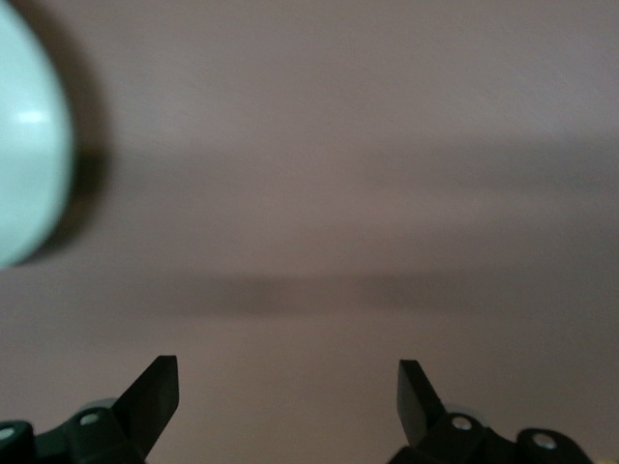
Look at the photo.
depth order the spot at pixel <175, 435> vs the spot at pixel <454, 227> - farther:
spot at pixel <175, 435>
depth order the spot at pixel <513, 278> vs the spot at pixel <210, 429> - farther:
spot at pixel <210, 429>
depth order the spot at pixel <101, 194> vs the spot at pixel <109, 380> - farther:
spot at pixel <109, 380>
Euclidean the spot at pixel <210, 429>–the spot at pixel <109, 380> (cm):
9.0
